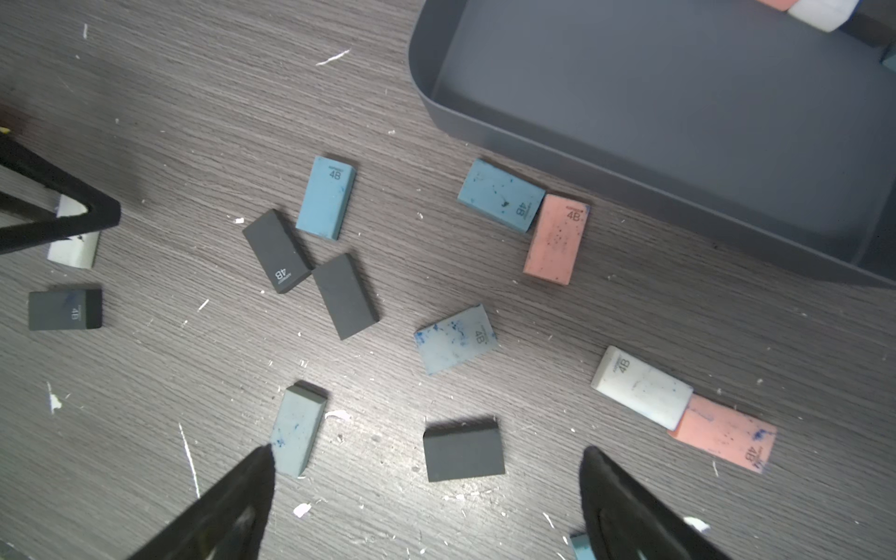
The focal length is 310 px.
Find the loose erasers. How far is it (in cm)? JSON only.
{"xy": [324, 199], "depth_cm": 19.1}
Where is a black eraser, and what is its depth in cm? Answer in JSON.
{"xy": [463, 451], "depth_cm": 17.9}
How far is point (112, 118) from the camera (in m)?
0.223
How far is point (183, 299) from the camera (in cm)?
21.3
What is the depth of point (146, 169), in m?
0.219
